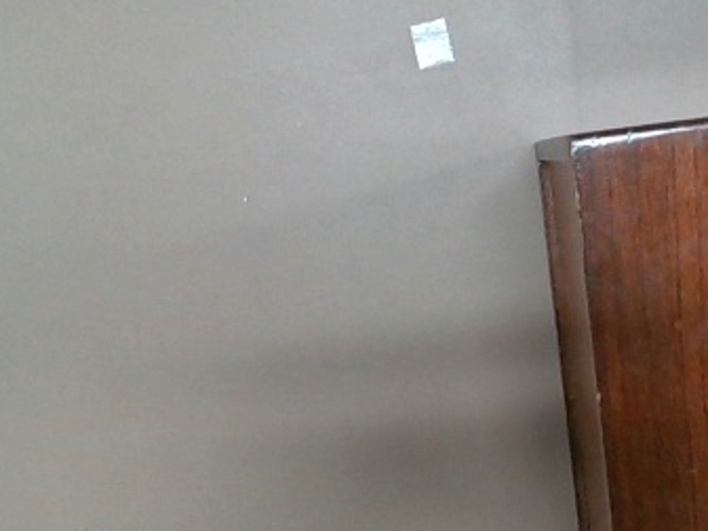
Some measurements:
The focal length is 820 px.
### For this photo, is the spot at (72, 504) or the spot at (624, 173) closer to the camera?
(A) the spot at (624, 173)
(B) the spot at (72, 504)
A

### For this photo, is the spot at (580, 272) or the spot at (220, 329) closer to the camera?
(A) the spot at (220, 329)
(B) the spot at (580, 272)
B

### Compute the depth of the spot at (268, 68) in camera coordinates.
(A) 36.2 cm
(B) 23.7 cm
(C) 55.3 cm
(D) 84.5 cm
C

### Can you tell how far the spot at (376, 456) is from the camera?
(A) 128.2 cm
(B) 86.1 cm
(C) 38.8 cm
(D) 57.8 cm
D

